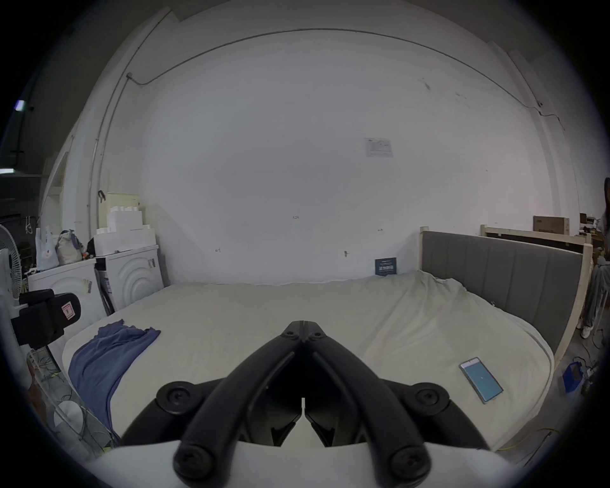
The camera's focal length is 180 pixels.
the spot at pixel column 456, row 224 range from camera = 1.21 metres
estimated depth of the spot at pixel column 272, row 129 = 1.22 metres
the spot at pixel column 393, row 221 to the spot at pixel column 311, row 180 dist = 0.69 metres
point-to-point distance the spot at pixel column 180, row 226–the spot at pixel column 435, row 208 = 2.17 metres
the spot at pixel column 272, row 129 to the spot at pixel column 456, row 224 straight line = 1.74 metres
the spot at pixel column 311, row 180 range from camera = 1.26 metres
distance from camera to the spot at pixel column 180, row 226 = 1.34 metres
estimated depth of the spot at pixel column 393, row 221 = 1.25 metres
